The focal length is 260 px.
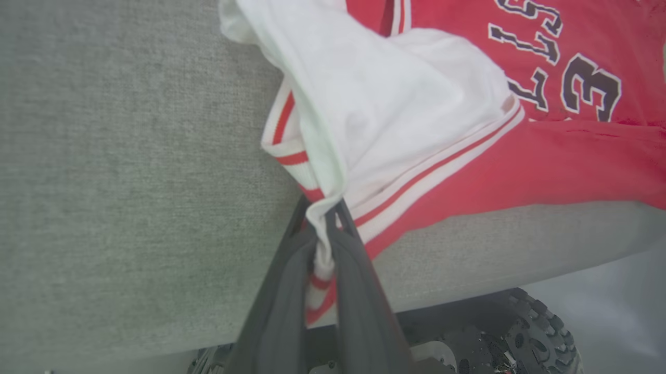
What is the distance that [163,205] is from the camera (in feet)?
0.338

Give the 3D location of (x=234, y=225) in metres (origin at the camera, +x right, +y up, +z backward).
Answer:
(-0.042, -0.022, -0.113)

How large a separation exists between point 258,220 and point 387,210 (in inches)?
2.38

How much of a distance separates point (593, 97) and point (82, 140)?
32.9cm

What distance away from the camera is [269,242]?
4.68 inches

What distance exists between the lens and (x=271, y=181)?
117 millimetres

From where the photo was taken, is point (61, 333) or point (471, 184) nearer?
point (61, 333)

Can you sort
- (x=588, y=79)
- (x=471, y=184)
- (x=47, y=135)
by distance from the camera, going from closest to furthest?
(x=47, y=135)
(x=471, y=184)
(x=588, y=79)

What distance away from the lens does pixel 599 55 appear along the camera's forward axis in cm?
20.2

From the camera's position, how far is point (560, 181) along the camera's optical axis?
17.4 centimetres

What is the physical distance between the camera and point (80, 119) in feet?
0.309

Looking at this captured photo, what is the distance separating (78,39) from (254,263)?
11.4cm

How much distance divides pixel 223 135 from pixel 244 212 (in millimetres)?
35

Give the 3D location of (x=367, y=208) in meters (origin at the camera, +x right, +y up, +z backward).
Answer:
(0.017, -0.015, -0.119)

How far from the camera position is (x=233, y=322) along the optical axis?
0.117 metres

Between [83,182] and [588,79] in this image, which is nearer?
[83,182]

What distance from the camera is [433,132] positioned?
119 millimetres

